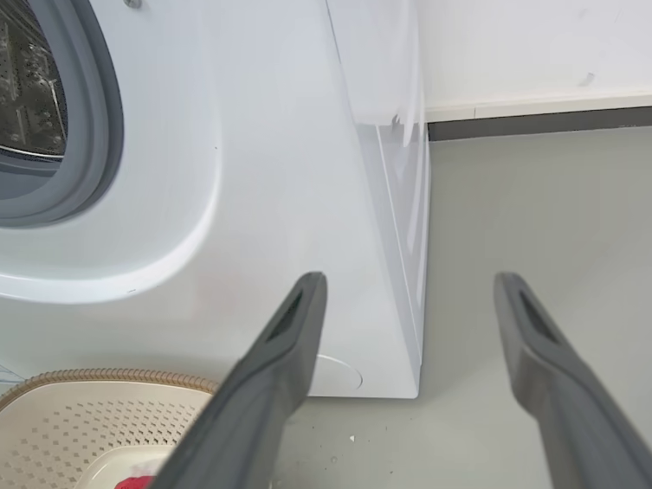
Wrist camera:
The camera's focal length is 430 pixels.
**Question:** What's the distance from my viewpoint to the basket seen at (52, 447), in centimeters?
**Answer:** I'd estimate 53.2 centimeters.

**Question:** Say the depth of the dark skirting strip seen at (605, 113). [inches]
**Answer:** Around 29.8 inches.

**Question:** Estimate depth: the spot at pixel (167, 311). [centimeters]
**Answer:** The spot at pixel (167, 311) sits about 42.2 centimeters away.

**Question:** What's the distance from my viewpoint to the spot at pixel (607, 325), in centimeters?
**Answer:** Around 50.1 centimeters.

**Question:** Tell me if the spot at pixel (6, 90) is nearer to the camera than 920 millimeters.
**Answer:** Yes

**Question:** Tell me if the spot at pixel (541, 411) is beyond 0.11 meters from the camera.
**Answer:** No

